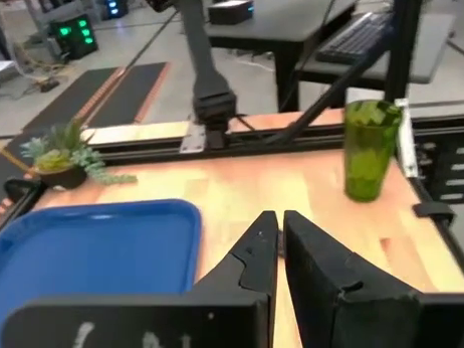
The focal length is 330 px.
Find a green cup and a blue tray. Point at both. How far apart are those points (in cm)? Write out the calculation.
Green cup: at (372, 116), depth ~ 50.7 cm
Blue tray: at (118, 247), depth ~ 52.8 cm
Offset in the image plane ~ 45.7 cm
Depth offset = 52.8 - 50.7 = 2.1 cm
Total distance = sqrt(offset in the image plane**2 + depth offset**2) = sqrt(45.7**2 + 2.1**2) = 45.7 cm
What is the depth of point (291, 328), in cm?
39.6
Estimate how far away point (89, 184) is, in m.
0.672
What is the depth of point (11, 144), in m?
2.576
